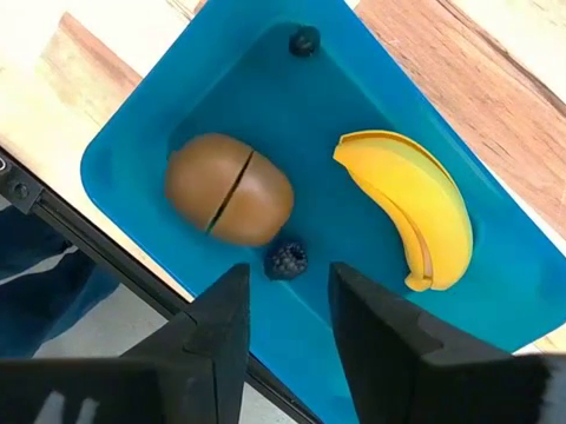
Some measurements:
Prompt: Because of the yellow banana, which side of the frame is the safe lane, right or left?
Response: left

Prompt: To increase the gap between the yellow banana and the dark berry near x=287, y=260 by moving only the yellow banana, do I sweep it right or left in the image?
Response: right

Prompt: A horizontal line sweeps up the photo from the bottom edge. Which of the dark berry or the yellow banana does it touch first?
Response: the dark berry

